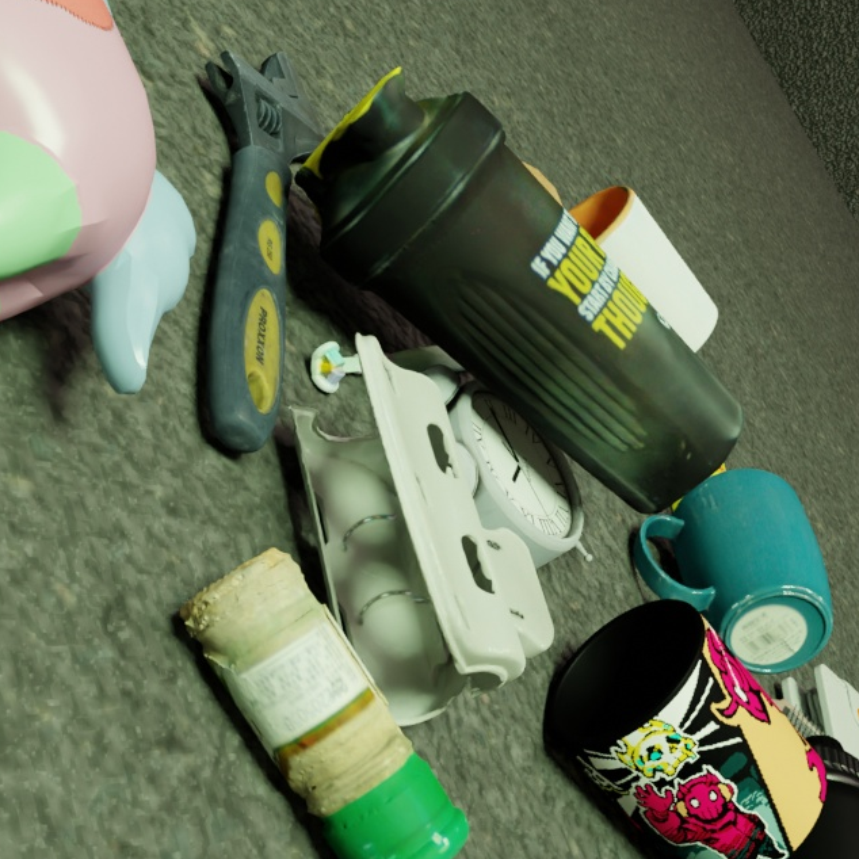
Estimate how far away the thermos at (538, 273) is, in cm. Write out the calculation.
Edges: (343, 119), (703, 482)
Real size across the view ≈ 22.8 cm
Size in pixels = √((703 - 343)² + (482 - 119)²) = 511 px
Focal length ≈ 1240 px
Depth = focal length · real size / size in pixels = 1240 · 22.8 / 511 = 55.3 cm
